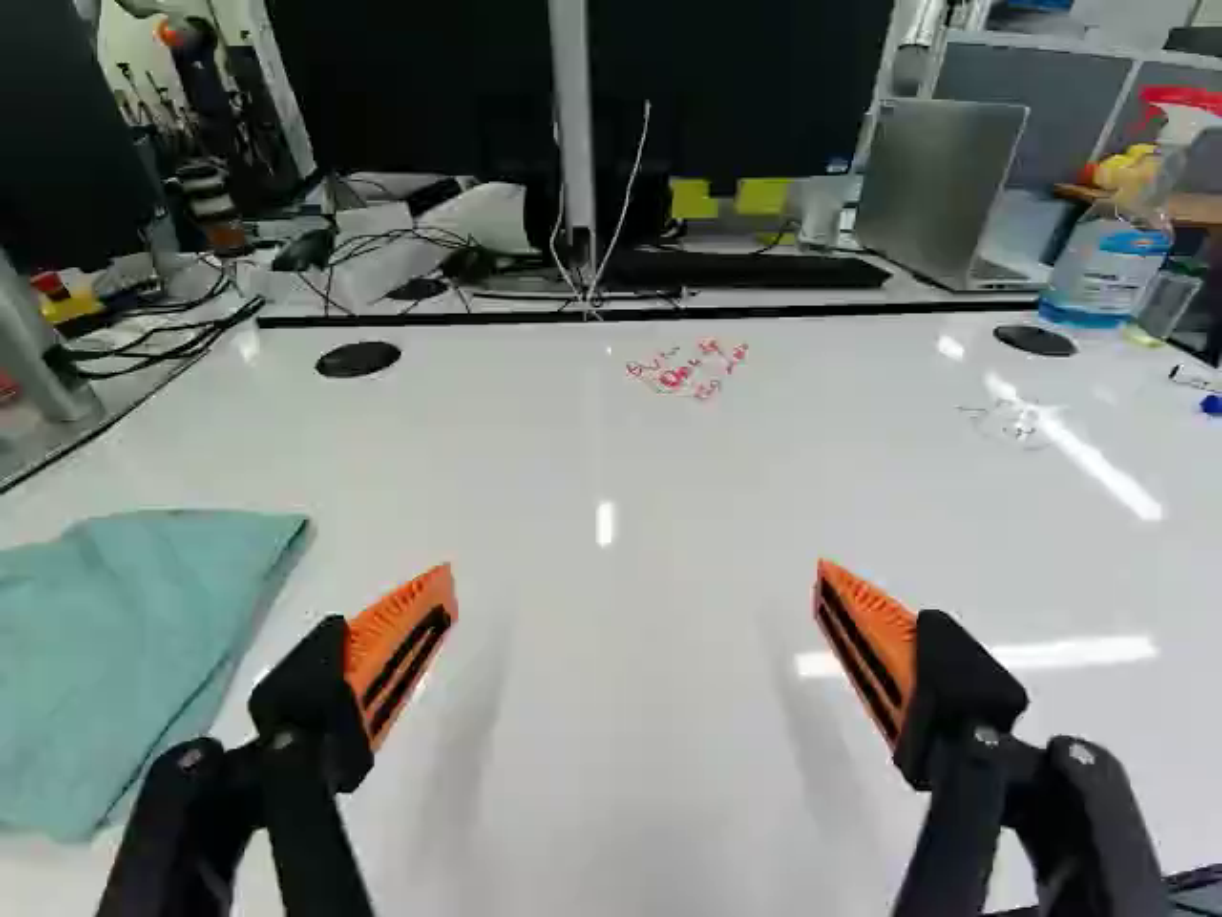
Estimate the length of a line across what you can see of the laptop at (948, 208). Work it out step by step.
Actual span ≈ 25.7 cm
Opposite edges: (948, 100), (948, 289)
Span in pixels = 289 − 100 = 189 px
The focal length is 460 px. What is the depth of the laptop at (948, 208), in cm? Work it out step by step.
Distance from the camera = focal length × actual span ÷ span in pixels = 460 × 25.7 ÷ 189 = 62.6 cm
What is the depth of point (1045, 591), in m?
0.287
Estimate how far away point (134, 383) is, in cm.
50.4
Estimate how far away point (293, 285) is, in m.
0.607
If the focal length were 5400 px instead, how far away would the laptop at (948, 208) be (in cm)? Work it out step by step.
Distance from the camera = focal length × actual span ÷ span in pixels = 5400 × 25.7 ÷ 189 = 734.3 cm
